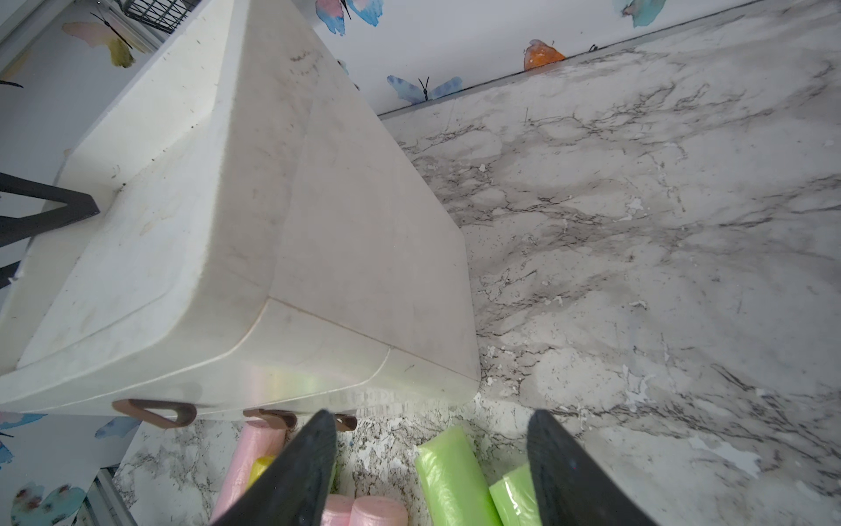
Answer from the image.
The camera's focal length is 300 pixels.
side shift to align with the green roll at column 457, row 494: Right 1.0 inches.
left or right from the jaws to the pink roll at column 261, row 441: Left.
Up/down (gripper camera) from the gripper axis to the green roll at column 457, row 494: Down.
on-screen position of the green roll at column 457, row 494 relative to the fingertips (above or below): Below.
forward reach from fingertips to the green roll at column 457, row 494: 2.4 inches.
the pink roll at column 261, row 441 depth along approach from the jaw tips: 6.2 inches.
